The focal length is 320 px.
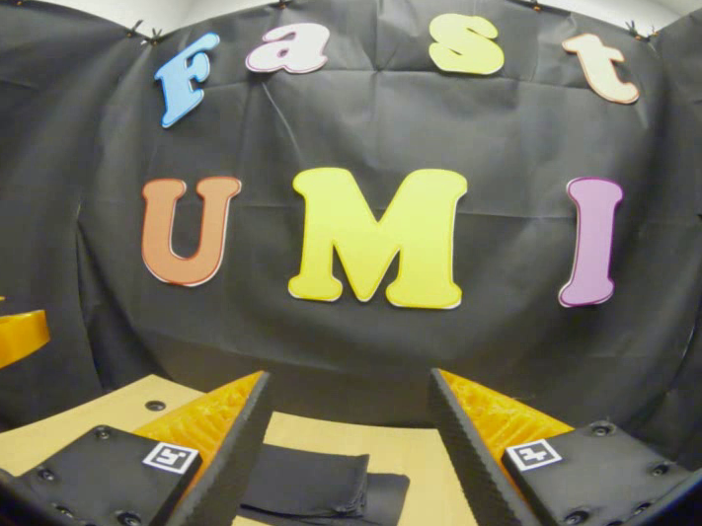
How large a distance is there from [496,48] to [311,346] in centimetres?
76.9

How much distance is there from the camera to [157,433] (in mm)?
80

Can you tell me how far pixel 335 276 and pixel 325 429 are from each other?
33.9cm

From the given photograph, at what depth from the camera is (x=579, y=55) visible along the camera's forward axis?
1.390 feet

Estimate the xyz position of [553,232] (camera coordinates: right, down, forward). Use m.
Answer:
(0.351, -0.055, 0.467)

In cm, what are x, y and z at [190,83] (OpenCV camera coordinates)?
(-36.0, -44.9, 53.1)

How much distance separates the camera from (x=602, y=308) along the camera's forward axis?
46.8cm

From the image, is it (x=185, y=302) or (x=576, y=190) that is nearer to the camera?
(x=576, y=190)

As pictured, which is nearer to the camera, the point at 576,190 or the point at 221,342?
the point at 576,190

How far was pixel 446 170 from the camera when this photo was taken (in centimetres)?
49.4

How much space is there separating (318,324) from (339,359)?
8.1 centimetres

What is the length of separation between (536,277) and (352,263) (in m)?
0.316

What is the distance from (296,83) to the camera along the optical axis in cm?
51.9

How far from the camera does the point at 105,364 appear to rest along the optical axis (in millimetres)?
552

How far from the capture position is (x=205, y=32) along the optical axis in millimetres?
516

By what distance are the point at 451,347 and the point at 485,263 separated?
0.557 ft

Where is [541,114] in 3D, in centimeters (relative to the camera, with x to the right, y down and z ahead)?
(37.1, -31.8, 46.8)

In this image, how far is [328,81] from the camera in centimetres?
51.3

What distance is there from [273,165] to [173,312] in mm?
383

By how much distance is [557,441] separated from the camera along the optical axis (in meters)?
0.068
